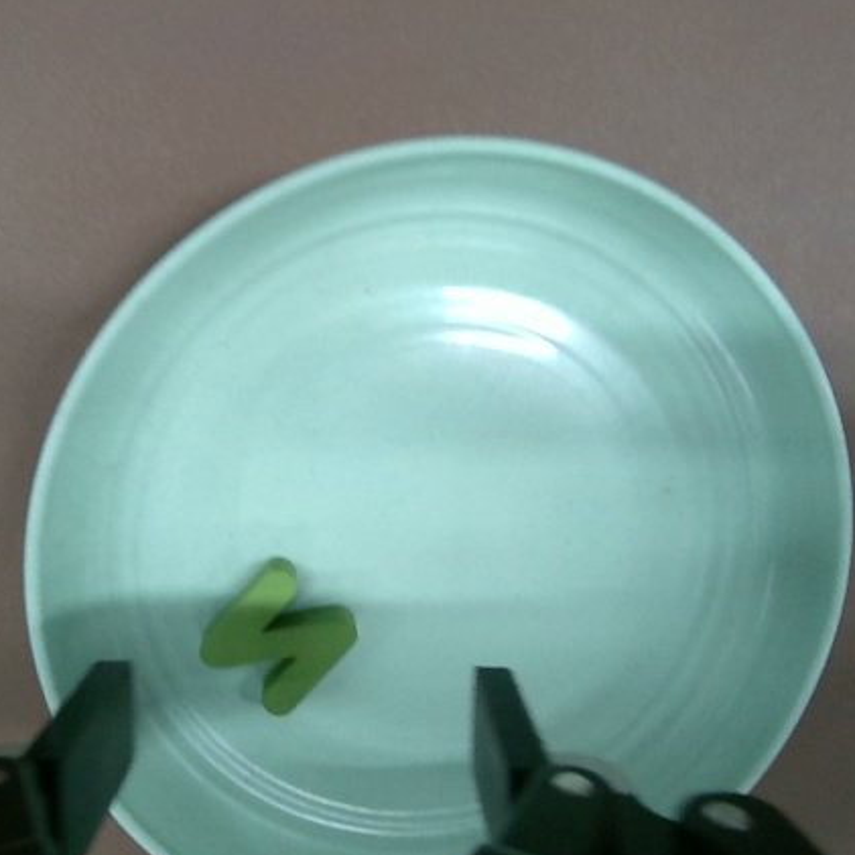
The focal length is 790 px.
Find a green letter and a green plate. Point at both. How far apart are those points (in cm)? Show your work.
Green letter: at (279, 638), depth: about 19.4 cm
Green plate: at (709, 293), depth: about 18.8 cm
Gap in the image plane: about 13.4 cm
Depth gap = 19.4 - 18.8 = 0.6 cm
Straight-line distance = sqrt(gap in the image plane^2 + depth gap^2) = sqrt(13.4^2 + 0.6^2) = 13.4 cm
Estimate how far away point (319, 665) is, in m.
0.197
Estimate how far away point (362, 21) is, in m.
0.186
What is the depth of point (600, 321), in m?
0.199
